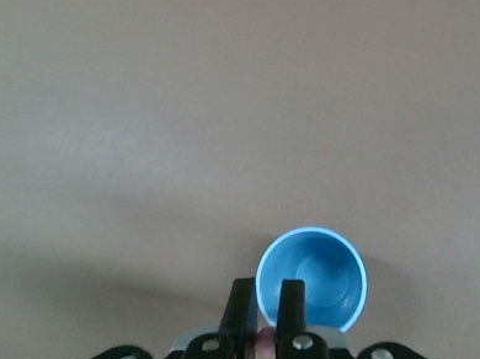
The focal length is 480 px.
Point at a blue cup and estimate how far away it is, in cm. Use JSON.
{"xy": [314, 256], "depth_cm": 40.7}
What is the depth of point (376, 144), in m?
0.453
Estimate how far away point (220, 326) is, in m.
0.131
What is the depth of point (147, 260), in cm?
44.6
